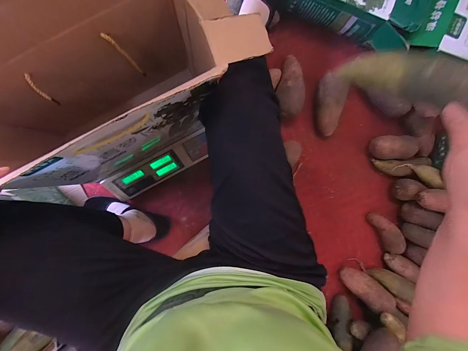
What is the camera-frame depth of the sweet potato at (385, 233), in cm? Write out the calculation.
Edge pixels: (376, 213), (400, 254)
True size parallel to the image plane ~ 14.5 cm
Size in the image = sqrt((400 - 376)**2 + (254 - 213)**2) = 48 px
Focal length ~ 230 px
Distance from the camera = focal length * true size / size in the image = 230 * 14.5 / 48 = 69.5 cm
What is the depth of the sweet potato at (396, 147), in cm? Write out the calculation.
Edge pixels: (367, 147), (419, 147)
True size parallel to the image plane ~ 15.1 cm
Size in the image = 419 - 367 = 52 px
Distance from the camera = focal length * true size / size in the image = 230 * 15.1 / 52 = 66.8 cm
